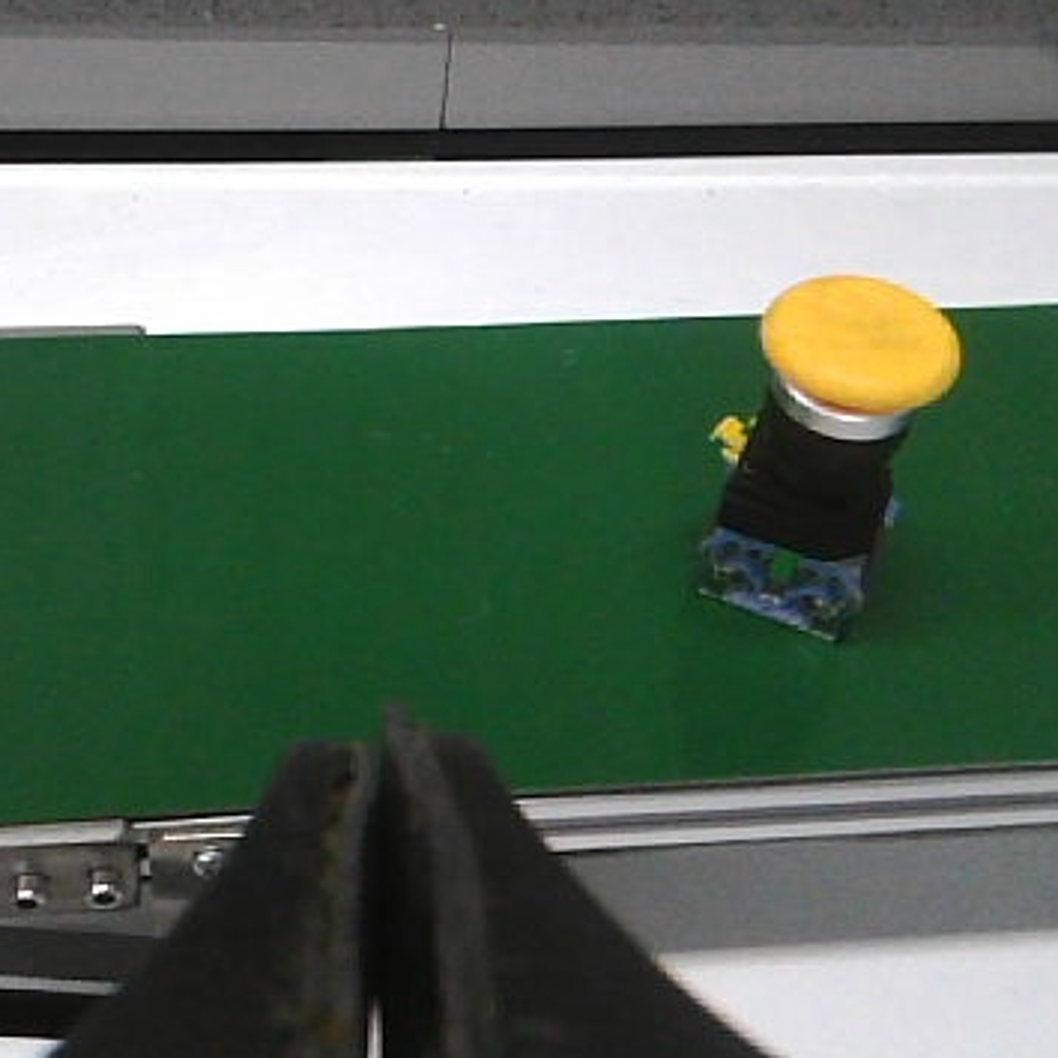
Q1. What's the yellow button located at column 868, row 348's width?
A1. About 3.7 centimetres.

